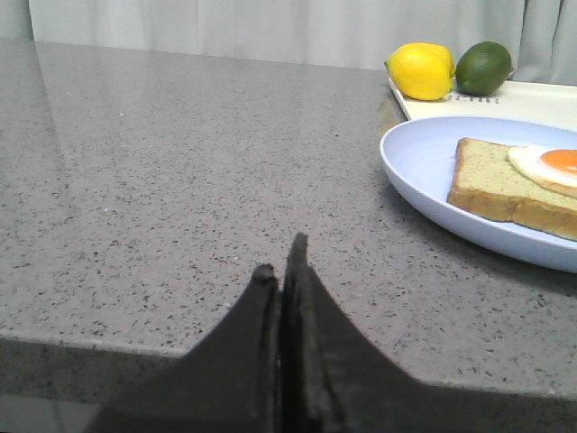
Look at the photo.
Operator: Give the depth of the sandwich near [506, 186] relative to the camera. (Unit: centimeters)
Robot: 29.6 centimeters, roughly.
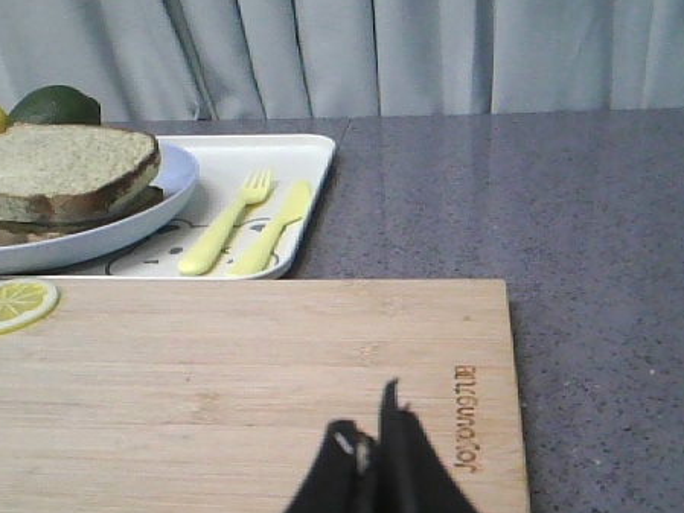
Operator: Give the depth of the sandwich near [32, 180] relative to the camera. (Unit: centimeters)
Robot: 49.9 centimeters, roughly.
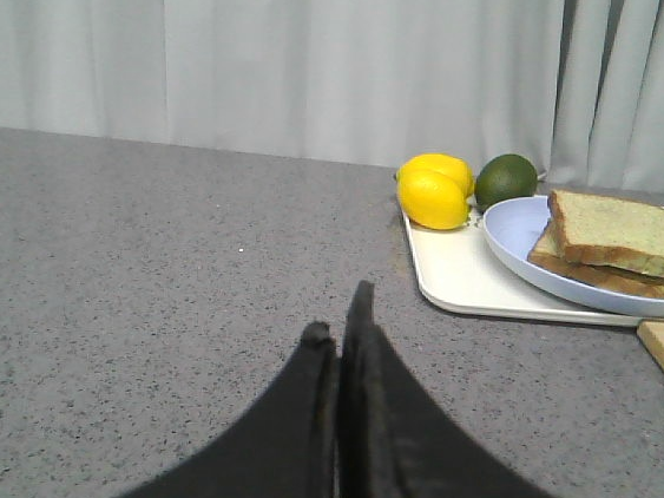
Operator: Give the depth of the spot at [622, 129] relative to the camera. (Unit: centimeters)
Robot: 77.5 centimeters, roughly.
